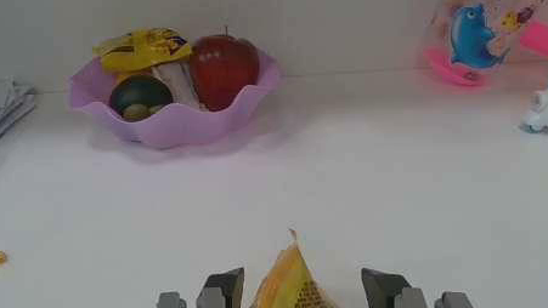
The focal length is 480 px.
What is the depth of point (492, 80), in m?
0.597
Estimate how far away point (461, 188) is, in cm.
40.1
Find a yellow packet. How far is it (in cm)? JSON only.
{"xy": [139, 50], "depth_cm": 48.9}
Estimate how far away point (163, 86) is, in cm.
47.1
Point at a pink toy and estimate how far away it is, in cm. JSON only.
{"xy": [180, 124], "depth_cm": 43.2}
